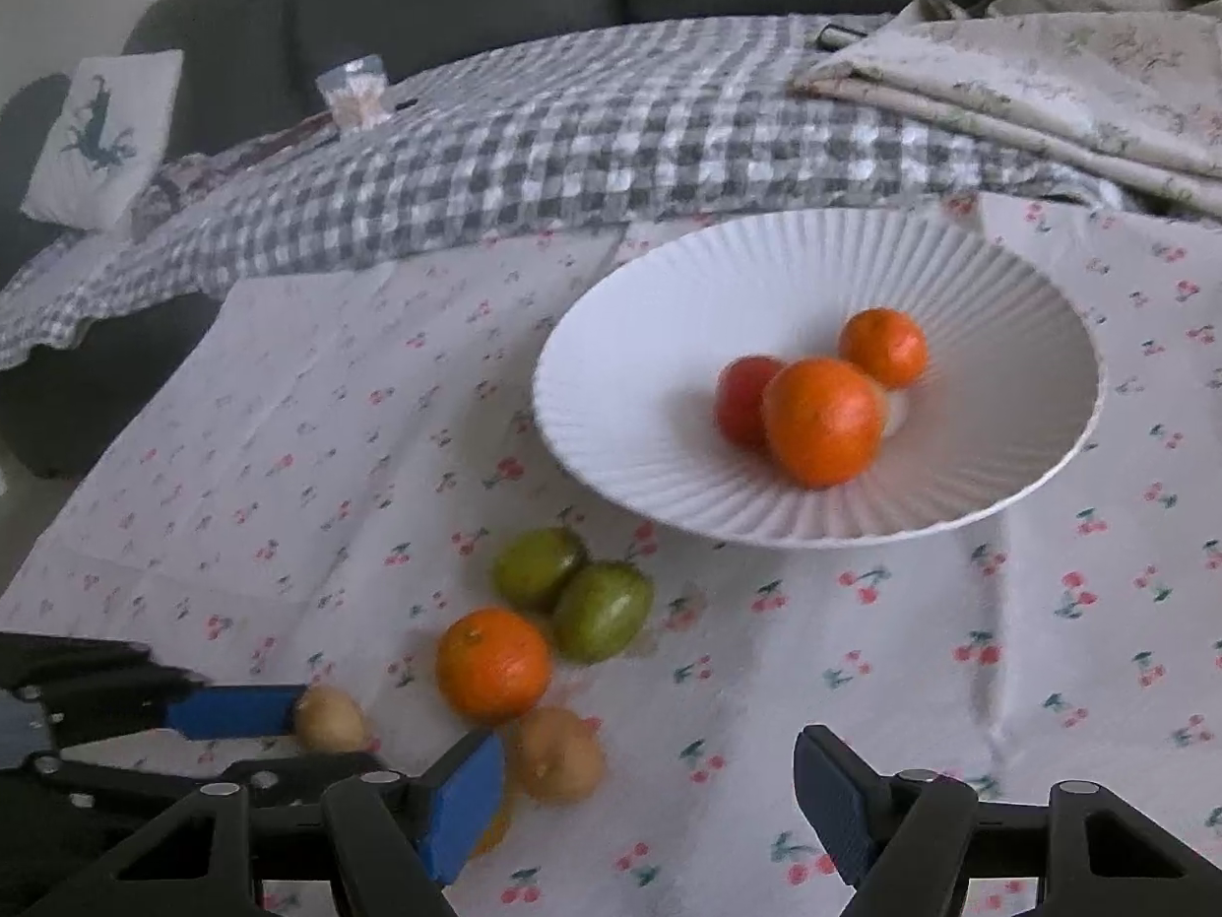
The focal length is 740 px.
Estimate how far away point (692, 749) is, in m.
0.207
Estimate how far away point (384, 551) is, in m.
0.294
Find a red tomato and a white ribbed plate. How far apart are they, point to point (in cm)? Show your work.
Red tomato: pixel (739, 393), depth ≈ 25.8 cm
White ribbed plate: pixel (1006, 398), depth ≈ 24.2 cm
Difference in the image plane ≈ 9.8 cm
Depth difference = 25.8 − 24.2 = 1.6 cm
Straight-line distance = √(difference in the image plane² + depth difference²) = √(9.8² + 1.6²) = 9.9 cm
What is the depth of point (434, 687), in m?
0.244
